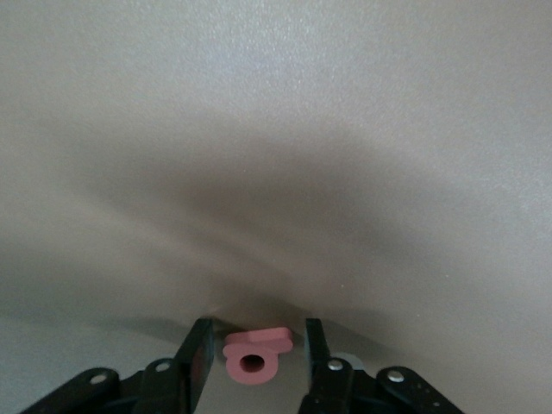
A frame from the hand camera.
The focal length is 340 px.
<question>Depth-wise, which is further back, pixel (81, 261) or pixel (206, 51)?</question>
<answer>Pixel (81, 261).</answer>
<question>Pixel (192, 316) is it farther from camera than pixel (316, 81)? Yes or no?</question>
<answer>Yes.</answer>
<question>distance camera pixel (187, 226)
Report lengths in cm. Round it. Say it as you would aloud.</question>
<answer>Fourteen centimetres.</answer>
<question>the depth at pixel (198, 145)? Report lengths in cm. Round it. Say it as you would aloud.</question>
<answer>Thirteen centimetres.</answer>
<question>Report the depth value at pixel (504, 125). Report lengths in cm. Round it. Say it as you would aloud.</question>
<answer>Thirteen centimetres.</answer>
